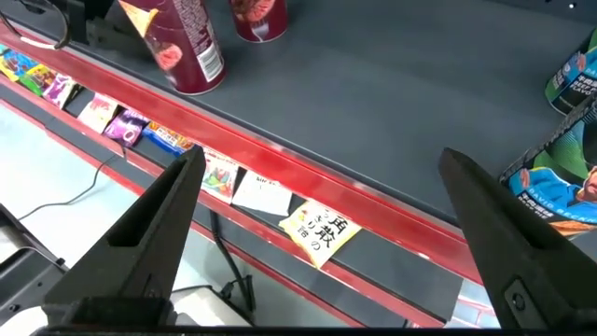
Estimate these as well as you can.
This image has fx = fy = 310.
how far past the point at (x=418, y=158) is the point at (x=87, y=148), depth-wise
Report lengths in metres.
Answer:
1.049 metres
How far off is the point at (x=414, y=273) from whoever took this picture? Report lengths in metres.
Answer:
0.605 metres
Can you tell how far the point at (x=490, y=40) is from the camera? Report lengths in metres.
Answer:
0.334 metres
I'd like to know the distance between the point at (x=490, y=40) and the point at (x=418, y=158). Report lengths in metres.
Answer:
0.185 metres
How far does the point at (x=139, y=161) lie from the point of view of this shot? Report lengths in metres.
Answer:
0.818 metres
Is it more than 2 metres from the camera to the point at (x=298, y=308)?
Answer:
no
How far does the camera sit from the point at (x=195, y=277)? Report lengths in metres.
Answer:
1.104 metres
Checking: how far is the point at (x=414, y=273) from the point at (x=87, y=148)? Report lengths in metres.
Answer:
1.372 metres
